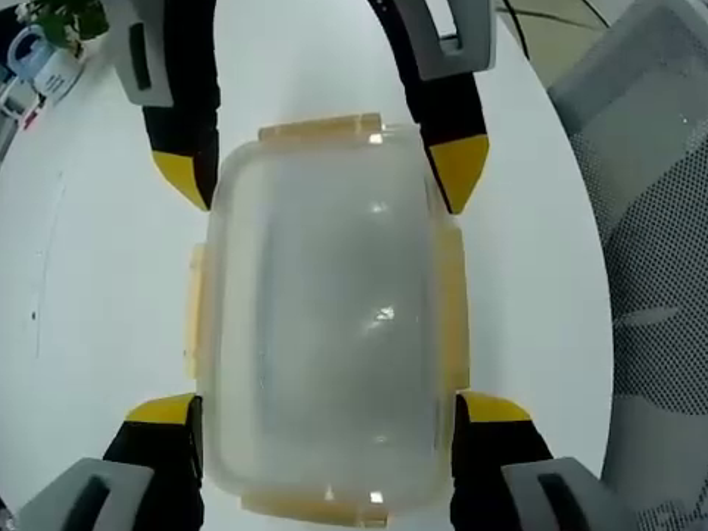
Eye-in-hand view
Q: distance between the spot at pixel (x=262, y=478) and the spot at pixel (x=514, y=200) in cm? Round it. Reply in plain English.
Estimated: 24 cm.
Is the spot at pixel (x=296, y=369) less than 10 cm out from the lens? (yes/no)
No
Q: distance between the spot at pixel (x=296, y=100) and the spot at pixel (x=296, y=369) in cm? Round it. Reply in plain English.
21 cm
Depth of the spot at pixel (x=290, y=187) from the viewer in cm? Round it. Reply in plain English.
The spot at pixel (x=290, y=187) sits about 19 cm away.
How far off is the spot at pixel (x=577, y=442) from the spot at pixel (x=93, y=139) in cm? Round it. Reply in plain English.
61 cm or so.
